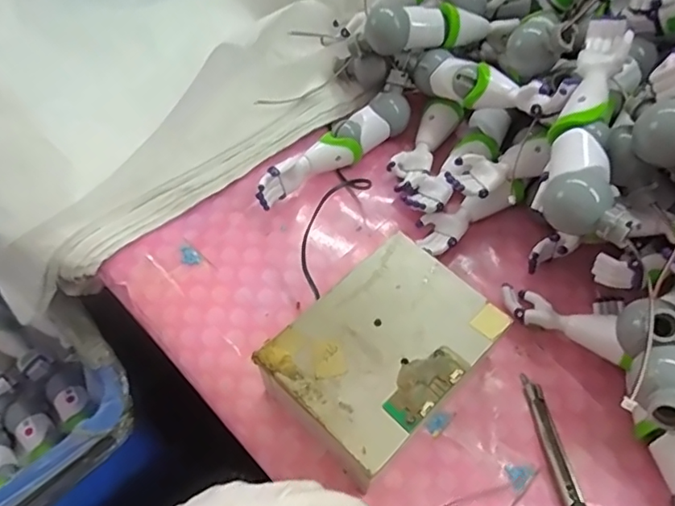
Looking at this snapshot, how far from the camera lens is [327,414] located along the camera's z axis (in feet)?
0.96

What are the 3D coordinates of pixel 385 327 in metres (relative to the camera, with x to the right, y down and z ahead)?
(0.028, 0.044, 0.321)

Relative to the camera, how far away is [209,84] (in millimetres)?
419

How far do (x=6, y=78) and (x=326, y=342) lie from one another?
16.12 inches

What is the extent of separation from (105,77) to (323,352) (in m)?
0.36

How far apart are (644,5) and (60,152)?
465 millimetres

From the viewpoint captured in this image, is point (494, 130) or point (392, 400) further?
point (494, 130)

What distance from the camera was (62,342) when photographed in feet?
1.96

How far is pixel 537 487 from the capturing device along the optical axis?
327 mm

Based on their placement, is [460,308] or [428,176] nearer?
[460,308]

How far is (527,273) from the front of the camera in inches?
15.79

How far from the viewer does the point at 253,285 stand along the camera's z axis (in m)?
0.40

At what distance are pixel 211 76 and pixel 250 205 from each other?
10.2 cm

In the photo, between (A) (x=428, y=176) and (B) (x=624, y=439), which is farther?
(A) (x=428, y=176)

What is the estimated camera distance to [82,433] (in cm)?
39.5

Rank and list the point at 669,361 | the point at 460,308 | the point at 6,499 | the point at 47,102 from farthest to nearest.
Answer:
the point at 47,102
the point at 6,499
the point at 460,308
the point at 669,361

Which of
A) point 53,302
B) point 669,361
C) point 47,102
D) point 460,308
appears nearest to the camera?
point 669,361

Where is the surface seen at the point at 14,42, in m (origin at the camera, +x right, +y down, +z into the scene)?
(-0.308, -0.201, 0.520)

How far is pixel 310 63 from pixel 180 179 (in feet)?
0.49

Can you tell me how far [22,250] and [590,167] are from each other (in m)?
0.41

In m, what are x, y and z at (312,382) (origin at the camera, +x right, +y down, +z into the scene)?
(-0.014, 0.072, 0.302)

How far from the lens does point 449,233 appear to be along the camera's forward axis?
40.4 centimetres

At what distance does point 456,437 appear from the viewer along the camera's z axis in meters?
0.34
